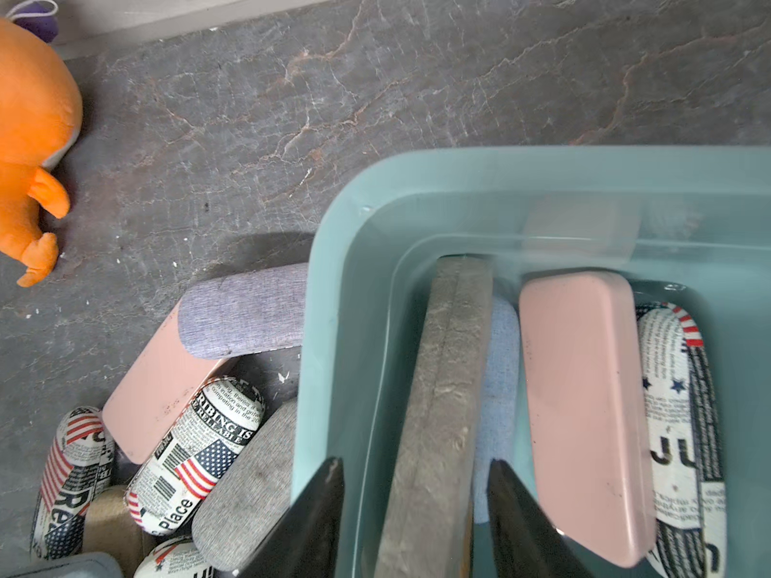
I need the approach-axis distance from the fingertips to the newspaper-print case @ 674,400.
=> 7.6 cm
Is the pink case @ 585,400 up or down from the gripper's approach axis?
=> down
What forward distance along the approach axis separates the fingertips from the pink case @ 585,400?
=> 8.6 cm
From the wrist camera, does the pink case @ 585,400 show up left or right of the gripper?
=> right
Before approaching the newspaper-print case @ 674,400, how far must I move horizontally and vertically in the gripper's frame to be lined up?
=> right 14.4 cm, down 4.7 cm
